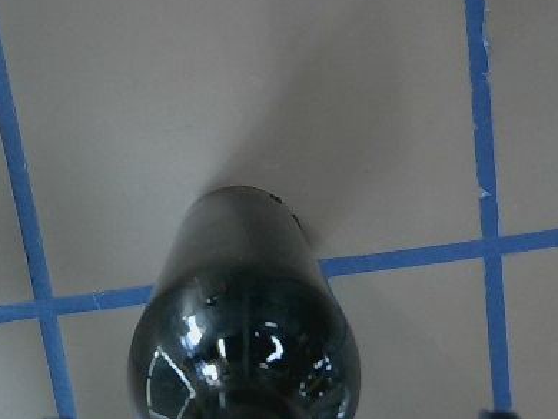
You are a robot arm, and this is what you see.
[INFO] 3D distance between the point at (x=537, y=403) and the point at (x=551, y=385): 13 mm
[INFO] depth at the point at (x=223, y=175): 343 mm
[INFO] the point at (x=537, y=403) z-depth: 382 mm
